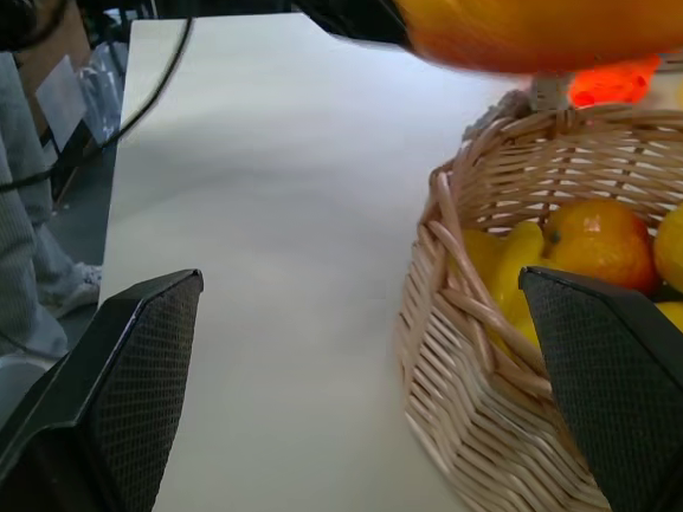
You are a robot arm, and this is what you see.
[request] Give the 3D distance separating pixel (619,454) and the basket wall near (483,403). In cm, please.
[reply] 8.8
[request] Pixel (472,416) is further than pixel (506,336) by how much? In cm, please.
[reply] 2.2
[request] Distance between pixel (146,377) and pixel (453,173) please
In cm, please.
[reply] 16.0
[request] How far does the camera sit from the basket wall near (483,403)? In cm, please.
[reply] 15.6
[request] How much further from the lens than pixel (619,454) is pixel (579,116)? In cm, please.
[reply] 16.6
[request] How much more distant from the viewpoint is pixel (453,173) than pixel (146,377)? In cm, please.
[reply] 13.0
